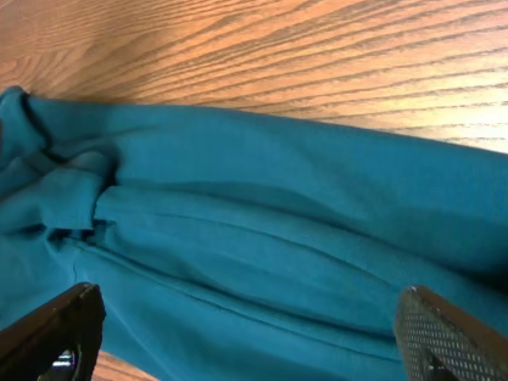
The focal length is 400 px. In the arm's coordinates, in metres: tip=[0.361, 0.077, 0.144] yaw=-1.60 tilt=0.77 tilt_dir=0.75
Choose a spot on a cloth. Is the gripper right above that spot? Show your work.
Cloth: at (250, 224)
Spot straight below the gripper: (395, 246)
Gap right in the picture ~ -0.090 m
Gap up in the picture ~ 0.008 m
Picture right, in the arm's axes = (cos(yaw), sin(yaw)) = (cos(-1.60), sin(-1.60)) = (-0.029, -1.000)
Picture up, in the arm's axes = (-sin(yaw), cos(yaw)) = (1.000, -0.029)
Move = gap right * picture right + gap up * picture up = -0.090 * (-0.029, -1.000) + 0.008 * (1.000, -0.029) = (0.011, 0.090) m
New position = tip + move = (0.361, 0.077) + (0.011, 0.090) = (0.372, 0.167) m
Distance to move = sqrt(0.011**2 + 0.090**2) = 0.091 m
Lined up (within 0.02 m)? 0.091 >= 0.02, so no
